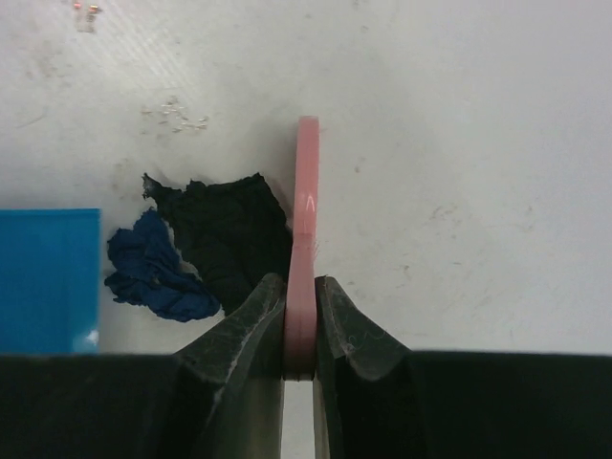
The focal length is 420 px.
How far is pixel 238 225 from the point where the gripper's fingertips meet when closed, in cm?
12.6

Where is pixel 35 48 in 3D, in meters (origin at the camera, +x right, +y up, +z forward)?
(-0.143, 0.096, 0.217)

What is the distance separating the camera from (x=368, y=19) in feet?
0.890

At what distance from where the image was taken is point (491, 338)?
1.264ft

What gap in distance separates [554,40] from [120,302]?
37.5 cm

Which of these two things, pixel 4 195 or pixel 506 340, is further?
pixel 506 340

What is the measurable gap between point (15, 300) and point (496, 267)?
35.9 cm

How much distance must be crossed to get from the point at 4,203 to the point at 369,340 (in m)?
0.237

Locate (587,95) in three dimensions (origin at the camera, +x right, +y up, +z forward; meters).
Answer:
(0.240, 0.114, 0.349)

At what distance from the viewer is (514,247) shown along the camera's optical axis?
1.199ft

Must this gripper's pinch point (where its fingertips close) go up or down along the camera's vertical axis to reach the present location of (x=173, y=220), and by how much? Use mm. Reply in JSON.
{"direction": "up", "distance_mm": 24}

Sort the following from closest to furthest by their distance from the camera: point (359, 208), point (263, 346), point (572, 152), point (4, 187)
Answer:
point (263, 346), point (4, 187), point (359, 208), point (572, 152)

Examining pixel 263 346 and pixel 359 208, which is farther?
pixel 359 208

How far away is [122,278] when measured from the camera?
0.256 meters

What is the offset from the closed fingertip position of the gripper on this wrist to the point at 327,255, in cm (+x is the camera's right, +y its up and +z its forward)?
(1.9, -0.1, 15.7)

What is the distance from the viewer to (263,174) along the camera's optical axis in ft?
0.902

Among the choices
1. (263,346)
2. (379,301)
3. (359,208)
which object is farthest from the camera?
(379,301)

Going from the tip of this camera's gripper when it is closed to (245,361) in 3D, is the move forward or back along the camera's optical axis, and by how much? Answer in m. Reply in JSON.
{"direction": "back", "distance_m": 0.080}

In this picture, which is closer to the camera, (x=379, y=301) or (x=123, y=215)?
(x=123, y=215)

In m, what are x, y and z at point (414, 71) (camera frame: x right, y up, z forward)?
(0.076, 0.112, 0.291)

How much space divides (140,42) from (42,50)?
0.050 m

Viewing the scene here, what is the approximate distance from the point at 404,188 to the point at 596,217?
0.712 ft

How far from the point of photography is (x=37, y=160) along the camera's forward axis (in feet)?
0.757

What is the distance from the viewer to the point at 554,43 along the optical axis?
0.324 m

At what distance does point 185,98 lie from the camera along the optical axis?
247 millimetres

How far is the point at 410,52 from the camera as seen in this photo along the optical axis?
286 mm

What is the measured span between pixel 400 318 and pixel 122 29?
0.928ft
